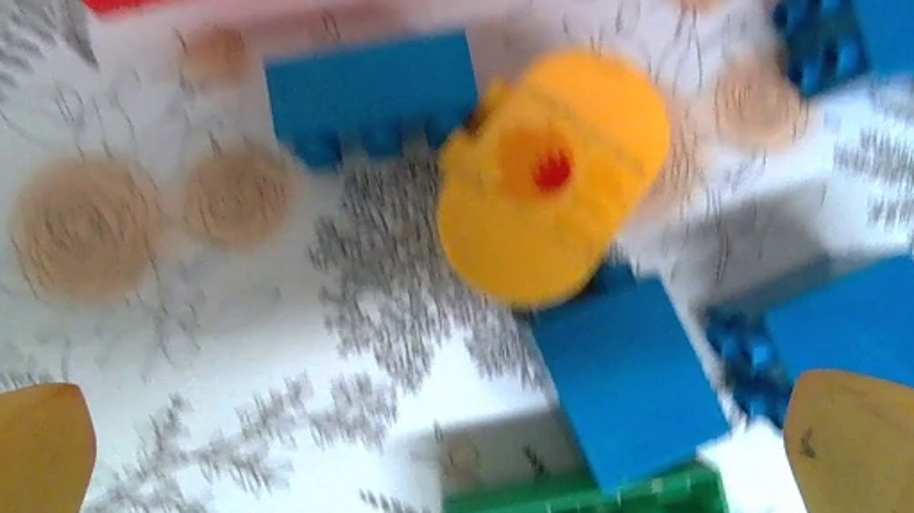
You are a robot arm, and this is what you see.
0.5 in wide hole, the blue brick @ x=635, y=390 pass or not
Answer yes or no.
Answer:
no
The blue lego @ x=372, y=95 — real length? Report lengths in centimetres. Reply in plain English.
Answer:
The actual length of the blue lego @ x=372, y=95 is close to 4.7 cm.
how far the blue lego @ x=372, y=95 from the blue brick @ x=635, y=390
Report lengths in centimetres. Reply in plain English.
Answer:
The blue brick @ x=635, y=390 lies at a distance from the blue lego @ x=372, y=95 of about 8.7 cm.
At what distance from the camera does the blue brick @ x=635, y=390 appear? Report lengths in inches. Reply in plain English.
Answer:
The blue brick @ x=635, y=390 lies at roughly 5.9 in from the camera.
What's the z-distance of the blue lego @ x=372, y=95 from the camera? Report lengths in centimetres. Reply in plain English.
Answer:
The camera is separated from the blue lego @ x=372, y=95 by 16.1 cm.
